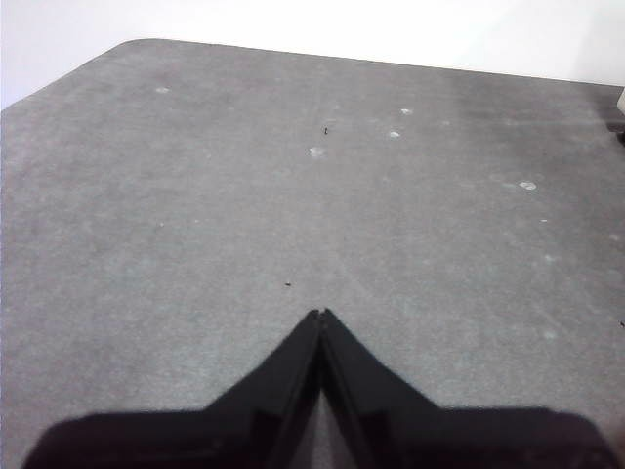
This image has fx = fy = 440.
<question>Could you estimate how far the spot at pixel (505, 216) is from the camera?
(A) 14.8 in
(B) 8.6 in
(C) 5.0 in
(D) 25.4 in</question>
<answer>(A) 14.8 in</answer>
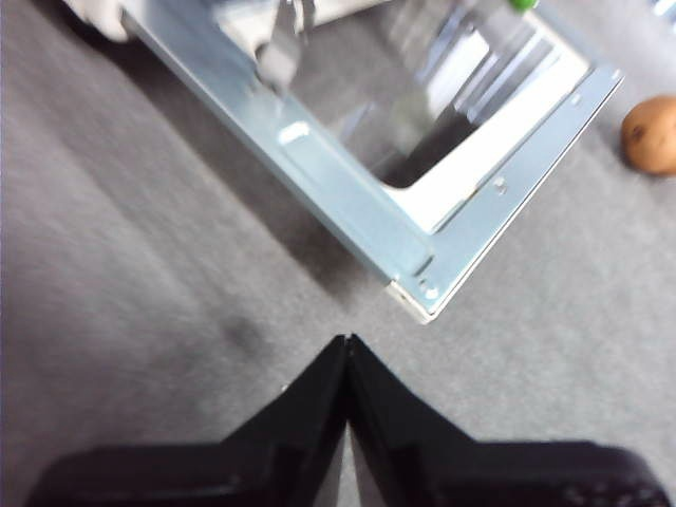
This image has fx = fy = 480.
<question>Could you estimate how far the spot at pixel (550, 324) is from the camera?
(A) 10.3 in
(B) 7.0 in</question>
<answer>(A) 10.3 in</answer>
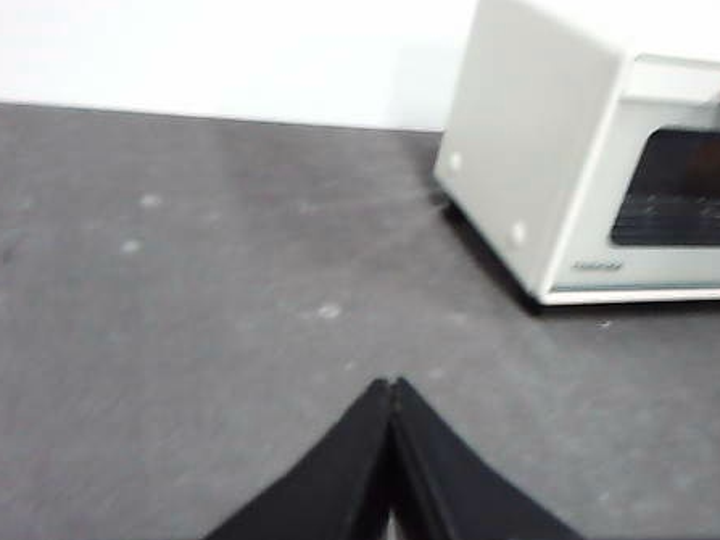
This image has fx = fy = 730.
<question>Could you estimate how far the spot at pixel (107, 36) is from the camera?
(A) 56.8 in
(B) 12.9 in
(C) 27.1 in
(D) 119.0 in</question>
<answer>(C) 27.1 in</answer>
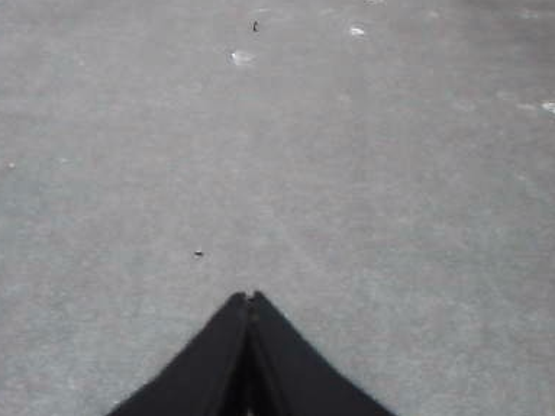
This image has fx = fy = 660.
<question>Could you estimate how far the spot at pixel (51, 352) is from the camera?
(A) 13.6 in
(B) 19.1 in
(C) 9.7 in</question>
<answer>(C) 9.7 in</answer>
